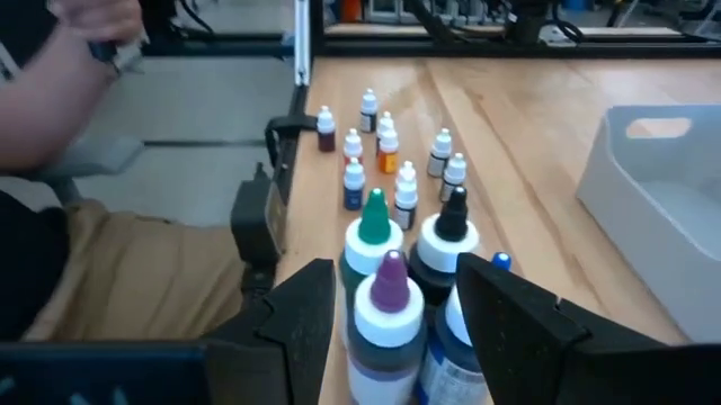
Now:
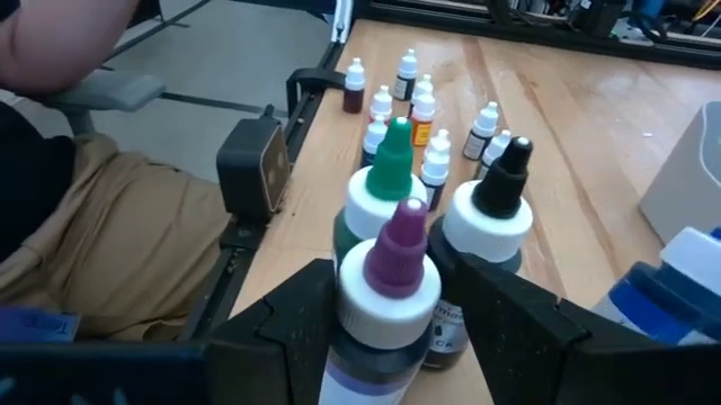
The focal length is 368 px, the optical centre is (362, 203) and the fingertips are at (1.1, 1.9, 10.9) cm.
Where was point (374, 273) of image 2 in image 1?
[376, 299]
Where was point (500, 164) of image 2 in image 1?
[449, 207]
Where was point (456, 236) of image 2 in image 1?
[428, 258]
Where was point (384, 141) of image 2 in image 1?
[367, 205]
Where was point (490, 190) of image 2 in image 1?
[445, 223]
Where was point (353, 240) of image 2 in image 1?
[356, 275]
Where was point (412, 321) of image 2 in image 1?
[408, 323]
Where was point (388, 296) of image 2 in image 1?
[387, 312]
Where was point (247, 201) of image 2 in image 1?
[259, 251]
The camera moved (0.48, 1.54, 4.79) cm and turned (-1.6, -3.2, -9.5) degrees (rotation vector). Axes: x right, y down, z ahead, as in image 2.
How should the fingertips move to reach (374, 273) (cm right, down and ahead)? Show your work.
Same point in image 1: (376, 299)
Lens distortion: small
Corrected for the turn = (376, 299) rotated by (1.6, 3.2, 9.5) degrees = (381, 291)
Shift in y = 291 − 273 = 18 px
Pixels from centre = 291 − 203 = 88 px
Depth = (focal length × move down − pixels from centre × move ahead) / shift = (368 × 1.54 − 88 × 4.79) / 18 = (566.72 − 421.52) / 18 = 145.2 / 18 = 8.1 cm
Right of the camera = (x − centre x) × depth / focal length = (374 − 362) × 8.1 / 368 = 0.3 cm
Down from the camera = (y − centre y) × depth / focal length = (273 − 203) × 8.1 / 368 = 1.5 cm
From the fingertips = (right, down, depth) − fingertips = (0.3, 1.5, 8.1) − (1.1, 1.9, 10.9) = (-0.8, -0.4, -2.8) cm
Would closing now pinch that exact spot? maybe
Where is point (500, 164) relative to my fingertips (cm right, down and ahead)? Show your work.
Same point in image 1: (449, 207)
Lens distortion: small
Corrected for the turn = (449, 207) rotated by (1.6, 3.2, 9.5) degrees = (470, 213)
Shift in y = 213 − 164 = 49 px
Pixels from centre = 213 − 203 = 10 px
Depth = (focal length × move down − pixels from centre × move ahead) / shift = (368 × 1.54 − 10 × 4.79) / 49 = (566.72 − 47.9) / 49 = 518.82 / 49 = 10.6 cm
Right of the camera = (x − centre x) × depth / focal length = (500 − 362) × 10.6 / 368 = 4.0 cm
Down from the camera = (y − centre y) × depth / focal length = (164 − 203) × 10.6 / 368 = -1.1 cm
From the fingertips = (right, down, depth) − fingertips = (4.0, -1.1, 10.6) − (1.1, 1.9, 10.9) = (2.9, -3.0, -0.3) cm
Would closing now pinch that exact spot? no
